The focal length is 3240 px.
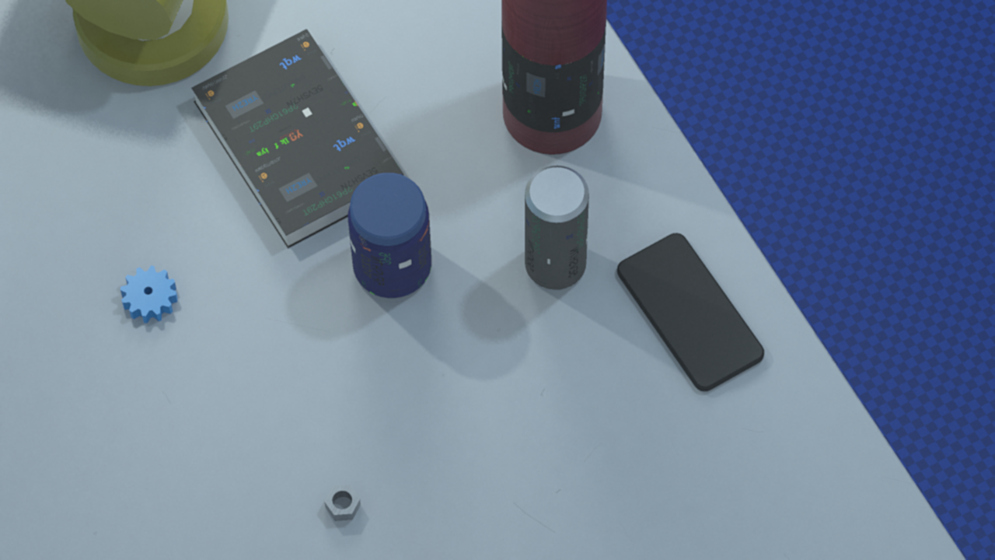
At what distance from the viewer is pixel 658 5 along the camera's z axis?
396.2 centimetres

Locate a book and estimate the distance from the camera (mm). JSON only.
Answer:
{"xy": [294, 135], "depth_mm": 2822}

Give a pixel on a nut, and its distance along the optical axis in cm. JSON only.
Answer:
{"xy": [342, 493], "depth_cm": 269.1}

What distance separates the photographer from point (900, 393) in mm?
3728

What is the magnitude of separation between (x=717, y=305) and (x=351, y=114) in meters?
0.36

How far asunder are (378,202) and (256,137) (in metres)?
0.18

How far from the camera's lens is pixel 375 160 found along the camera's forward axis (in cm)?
281.1

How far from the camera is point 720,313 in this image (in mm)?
2761

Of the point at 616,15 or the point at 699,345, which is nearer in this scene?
the point at 699,345

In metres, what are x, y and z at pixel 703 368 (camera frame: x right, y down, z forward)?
(0.174, 0.075, 2.738)

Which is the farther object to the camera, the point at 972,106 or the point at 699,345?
the point at 972,106

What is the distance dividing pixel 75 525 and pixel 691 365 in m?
0.53

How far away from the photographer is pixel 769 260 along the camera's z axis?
380.6cm

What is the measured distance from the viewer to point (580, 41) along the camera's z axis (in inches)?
105.45

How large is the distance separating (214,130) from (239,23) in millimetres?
113

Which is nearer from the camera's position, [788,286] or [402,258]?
[402,258]

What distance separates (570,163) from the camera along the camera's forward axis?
283.6 centimetres

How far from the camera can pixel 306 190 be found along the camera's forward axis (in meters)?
2.80

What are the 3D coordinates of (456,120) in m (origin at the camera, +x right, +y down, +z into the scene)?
(-0.036, -0.140, 2.856)
